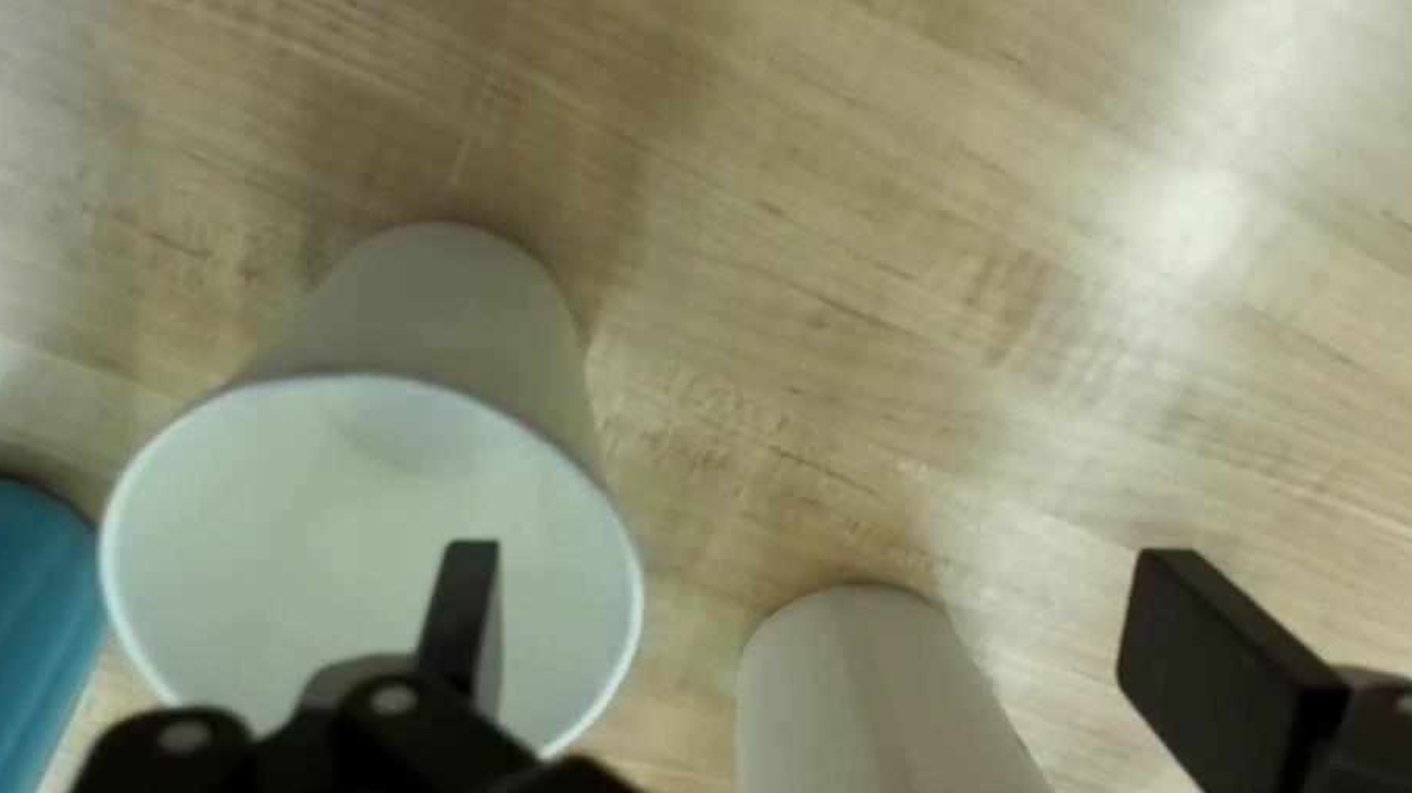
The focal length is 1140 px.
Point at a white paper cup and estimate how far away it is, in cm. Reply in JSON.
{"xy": [395, 438], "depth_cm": 25.4}
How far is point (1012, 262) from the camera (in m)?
0.235
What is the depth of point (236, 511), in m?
0.197
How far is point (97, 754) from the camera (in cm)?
10.3
